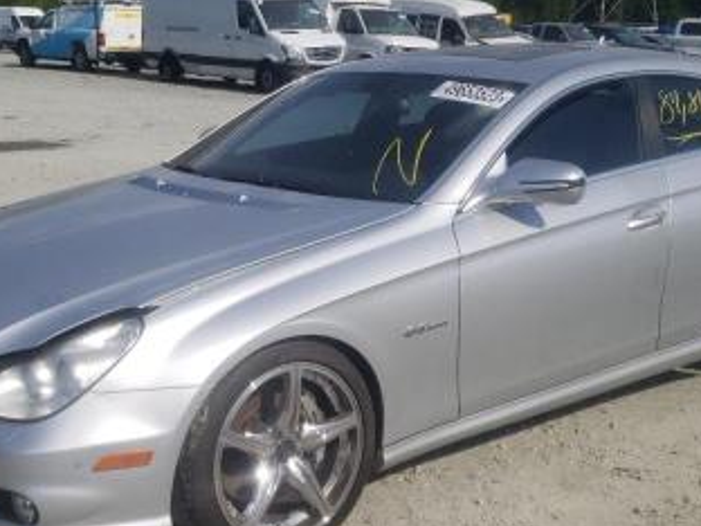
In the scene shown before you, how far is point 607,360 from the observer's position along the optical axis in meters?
4.78

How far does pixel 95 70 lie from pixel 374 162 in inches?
1300

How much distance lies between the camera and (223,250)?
3967mm

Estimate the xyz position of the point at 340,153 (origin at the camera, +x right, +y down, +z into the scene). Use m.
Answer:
(-0.04, -0.41, 4.79)

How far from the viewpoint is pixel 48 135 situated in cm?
1616

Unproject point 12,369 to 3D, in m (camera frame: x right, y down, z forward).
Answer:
(-0.97, 0.30, 3.54)

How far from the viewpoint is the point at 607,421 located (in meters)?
5.14

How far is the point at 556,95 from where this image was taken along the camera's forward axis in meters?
4.73

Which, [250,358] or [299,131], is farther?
[299,131]

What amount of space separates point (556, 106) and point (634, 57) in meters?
0.74

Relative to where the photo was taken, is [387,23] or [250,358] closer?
[250,358]

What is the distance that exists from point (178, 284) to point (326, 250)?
19.9 inches

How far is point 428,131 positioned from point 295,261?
40.3 inches

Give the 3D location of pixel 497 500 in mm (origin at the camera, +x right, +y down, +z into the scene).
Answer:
(508, 819, 4333)

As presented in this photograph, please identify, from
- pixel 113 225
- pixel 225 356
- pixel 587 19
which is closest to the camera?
pixel 225 356

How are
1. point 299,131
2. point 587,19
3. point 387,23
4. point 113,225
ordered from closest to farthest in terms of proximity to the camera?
point 113,225
point 299,131
point 387,23
point 587,19

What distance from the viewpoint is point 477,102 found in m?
4.71

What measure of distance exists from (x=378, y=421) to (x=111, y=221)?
1.20 metres

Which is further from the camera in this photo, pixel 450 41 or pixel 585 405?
pixel 450 41

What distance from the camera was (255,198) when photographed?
4.53 meters

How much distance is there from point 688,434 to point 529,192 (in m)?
1.38

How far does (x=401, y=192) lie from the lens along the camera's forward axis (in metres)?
4.38

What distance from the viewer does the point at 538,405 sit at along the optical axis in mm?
4561
